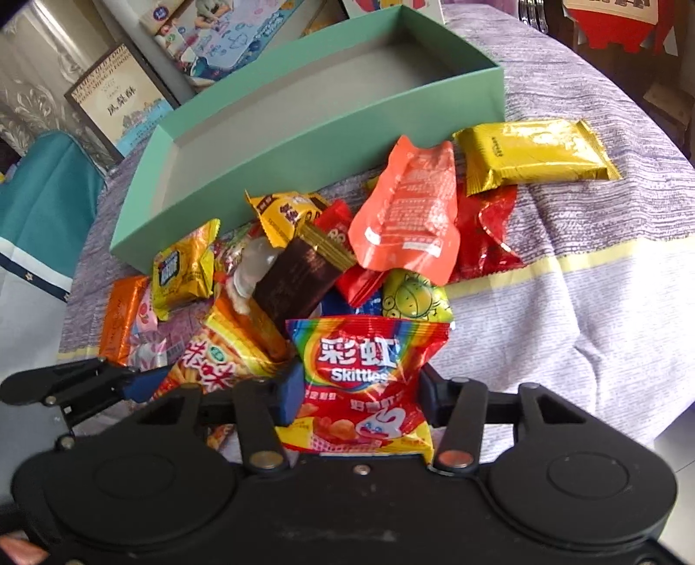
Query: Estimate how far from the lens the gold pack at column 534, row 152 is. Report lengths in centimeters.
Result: 17.8
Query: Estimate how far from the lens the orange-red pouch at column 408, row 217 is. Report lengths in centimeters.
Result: 16.8
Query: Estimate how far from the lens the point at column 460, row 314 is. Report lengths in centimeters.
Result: 17.3
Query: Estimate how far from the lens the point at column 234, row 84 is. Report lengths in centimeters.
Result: 34.8
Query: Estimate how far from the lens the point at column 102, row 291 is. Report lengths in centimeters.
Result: 32.0
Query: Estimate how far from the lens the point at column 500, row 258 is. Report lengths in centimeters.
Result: 16.3
